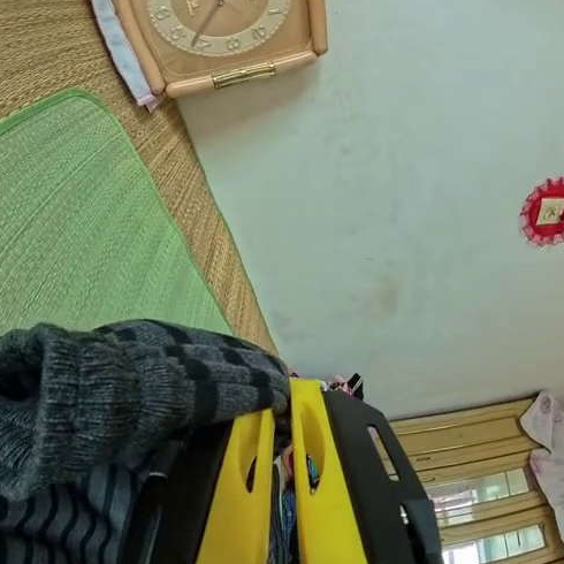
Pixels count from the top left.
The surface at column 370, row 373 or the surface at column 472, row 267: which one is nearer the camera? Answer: The surface at column 472, row 267.
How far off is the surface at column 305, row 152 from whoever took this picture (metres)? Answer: 0.72 m.
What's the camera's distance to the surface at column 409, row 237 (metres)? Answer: 0.87 m.
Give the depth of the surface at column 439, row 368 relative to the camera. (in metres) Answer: 1.34 m.
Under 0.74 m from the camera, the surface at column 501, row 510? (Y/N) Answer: N.
